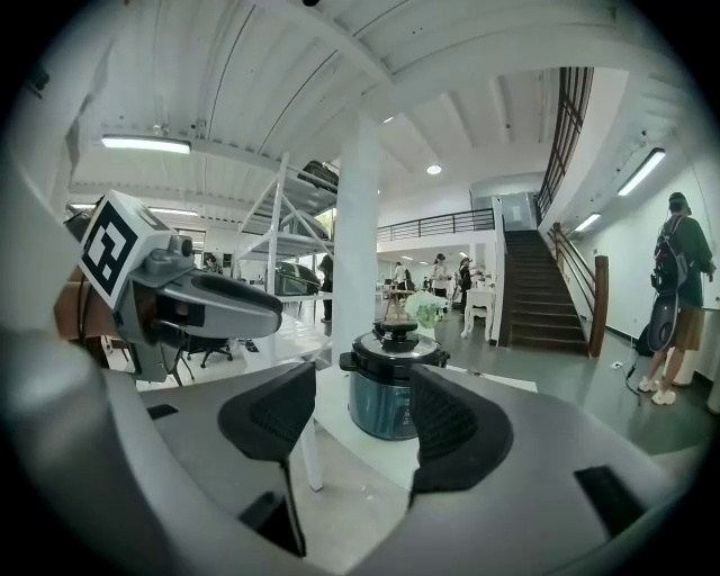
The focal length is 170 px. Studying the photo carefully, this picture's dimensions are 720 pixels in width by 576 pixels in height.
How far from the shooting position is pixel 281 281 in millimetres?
1123

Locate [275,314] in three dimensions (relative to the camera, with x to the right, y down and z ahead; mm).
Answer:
(-74, 27, 133)

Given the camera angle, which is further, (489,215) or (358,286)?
(489,215)

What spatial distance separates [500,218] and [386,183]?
692.7cm

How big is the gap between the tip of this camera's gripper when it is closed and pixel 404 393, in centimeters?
28.8

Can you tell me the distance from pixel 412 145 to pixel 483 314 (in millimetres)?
6200

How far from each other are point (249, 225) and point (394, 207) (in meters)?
7.207

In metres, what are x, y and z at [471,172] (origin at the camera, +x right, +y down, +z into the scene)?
(4.327, -4.342, 5.378)

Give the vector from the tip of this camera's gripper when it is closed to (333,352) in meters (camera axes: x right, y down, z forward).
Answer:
(-0.215, 0.487, 1.136)

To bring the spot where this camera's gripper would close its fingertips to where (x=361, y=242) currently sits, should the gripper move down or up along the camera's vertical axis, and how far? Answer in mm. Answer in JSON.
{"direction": "up", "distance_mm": 341}

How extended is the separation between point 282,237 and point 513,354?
9.315 feet

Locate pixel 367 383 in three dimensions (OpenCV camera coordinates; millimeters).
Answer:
(11, 226, 349)

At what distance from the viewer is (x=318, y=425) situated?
1.309ft

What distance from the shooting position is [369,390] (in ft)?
1.128

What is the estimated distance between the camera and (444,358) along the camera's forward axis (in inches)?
15.02

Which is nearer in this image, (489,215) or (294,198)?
(294,198)

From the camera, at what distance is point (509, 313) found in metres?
1.920

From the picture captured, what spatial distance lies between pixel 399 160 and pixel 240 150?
247.05 inches

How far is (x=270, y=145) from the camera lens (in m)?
1.771

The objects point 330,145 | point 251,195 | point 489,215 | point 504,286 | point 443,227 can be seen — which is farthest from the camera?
point 443,227

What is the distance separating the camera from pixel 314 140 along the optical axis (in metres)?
1.733

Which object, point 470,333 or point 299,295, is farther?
point 470,333

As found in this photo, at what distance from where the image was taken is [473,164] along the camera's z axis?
17.126 feet

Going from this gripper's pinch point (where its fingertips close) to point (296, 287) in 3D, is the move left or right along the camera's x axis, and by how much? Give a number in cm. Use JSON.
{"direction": "left", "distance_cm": 46.3}

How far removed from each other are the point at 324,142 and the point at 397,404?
2382 mm

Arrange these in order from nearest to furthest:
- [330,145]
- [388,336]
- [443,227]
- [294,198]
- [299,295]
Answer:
[388,336]
[299,295]
[294,198]
[330,145]
[443,227]

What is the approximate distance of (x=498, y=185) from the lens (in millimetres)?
5131
